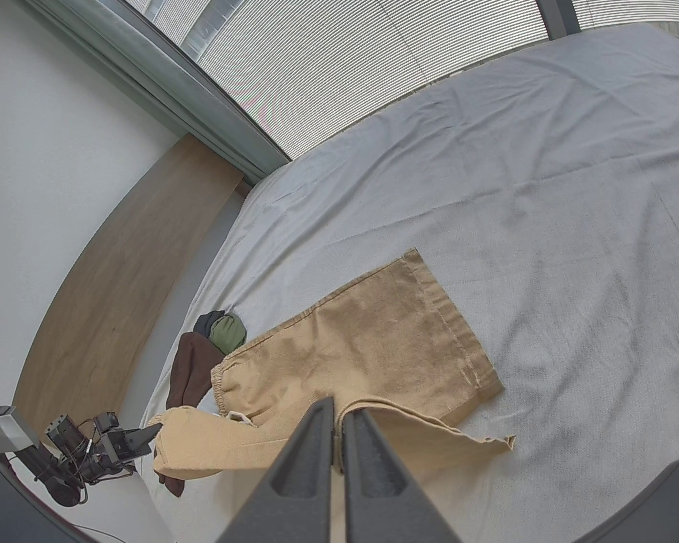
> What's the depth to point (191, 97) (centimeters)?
About 87.3 centimetres.
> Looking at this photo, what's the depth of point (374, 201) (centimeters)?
The camera is 52.2 centimetres from point (374, 201).
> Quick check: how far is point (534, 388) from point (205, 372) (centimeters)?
I get 60.3 centimetres.
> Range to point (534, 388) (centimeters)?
Its depth is about 18.8 centimetres.
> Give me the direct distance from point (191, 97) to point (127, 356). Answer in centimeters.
Approximately 112.7 centimetres.
